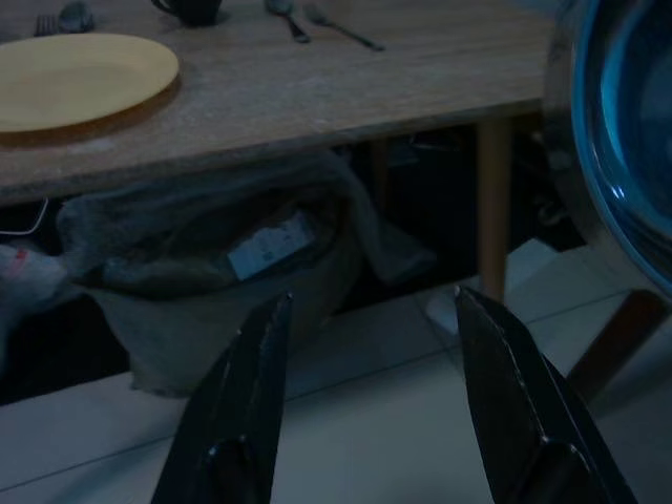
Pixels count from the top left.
Input: Which is farther away in this picture, the spot at pixel 82,229 or the spot at pixel 200,449?
Output: The farther one is the spot at pixel 82,229.
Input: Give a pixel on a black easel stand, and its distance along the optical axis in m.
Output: I'd need a view that shows the black easel stand, and this one doesn't.
Input: Which one is closer to the lens, the bag at 211,263 or the spot at pixel 602,40, in this image?
Output: The spot at pixel 602,40 is nearer.
Input: From the camera, how far is the spot at pixel 117,110?
Output: Roughly 0.358 m from the viewpoint.
